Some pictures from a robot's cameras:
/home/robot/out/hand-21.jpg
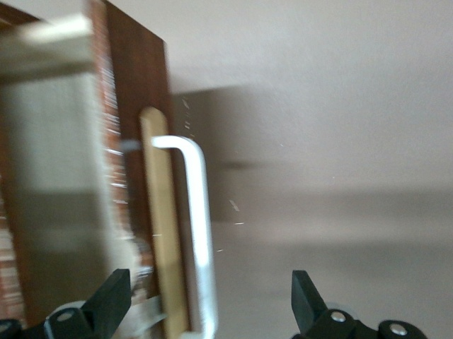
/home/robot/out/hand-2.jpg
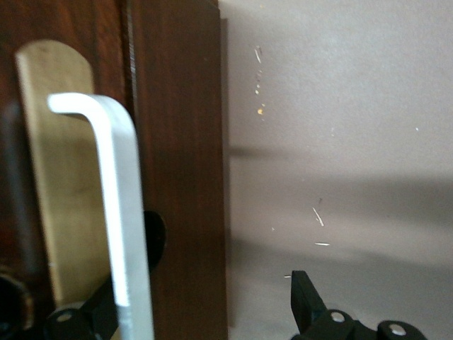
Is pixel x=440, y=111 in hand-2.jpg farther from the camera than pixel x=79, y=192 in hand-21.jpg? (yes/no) No.
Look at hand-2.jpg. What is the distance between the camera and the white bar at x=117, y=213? 11 centimeters.
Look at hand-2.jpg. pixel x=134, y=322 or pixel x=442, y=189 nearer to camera Pixel x=134, y=322.
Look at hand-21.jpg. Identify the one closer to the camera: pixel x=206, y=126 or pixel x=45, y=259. Pixel x=45, y=259.
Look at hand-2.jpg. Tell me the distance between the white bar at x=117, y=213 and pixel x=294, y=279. 9 centimeters.
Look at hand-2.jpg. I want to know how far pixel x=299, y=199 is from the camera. 24 centimeters.
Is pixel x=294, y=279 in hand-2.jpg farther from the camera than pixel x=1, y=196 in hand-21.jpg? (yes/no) No.
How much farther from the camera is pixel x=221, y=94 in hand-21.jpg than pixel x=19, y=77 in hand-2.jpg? 23 centimeters.
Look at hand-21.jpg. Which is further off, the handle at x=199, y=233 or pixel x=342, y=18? Pixel x=342, y=18.
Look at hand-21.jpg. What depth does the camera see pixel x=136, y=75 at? 19 centimeters.
